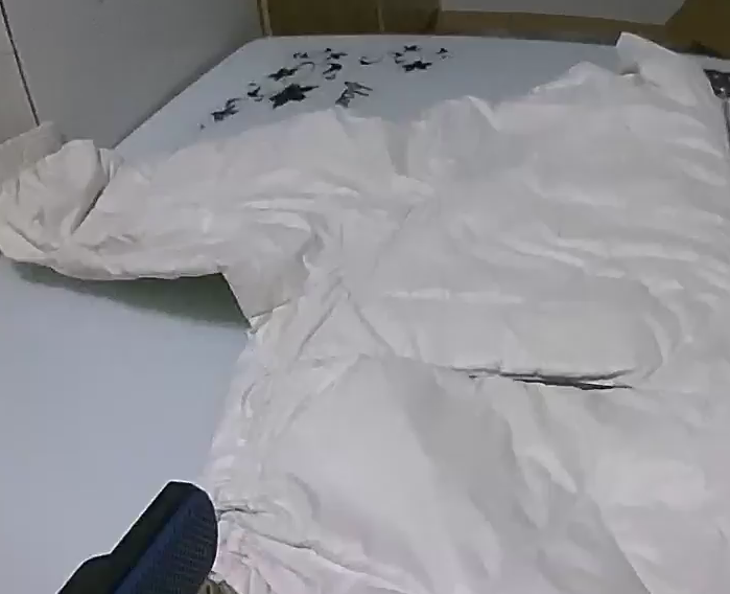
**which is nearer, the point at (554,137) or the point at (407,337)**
point at (407,337)

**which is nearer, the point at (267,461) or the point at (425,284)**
point at (267,461)

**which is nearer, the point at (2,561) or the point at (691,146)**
point at (2,561)

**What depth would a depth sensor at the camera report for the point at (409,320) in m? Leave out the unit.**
0.367

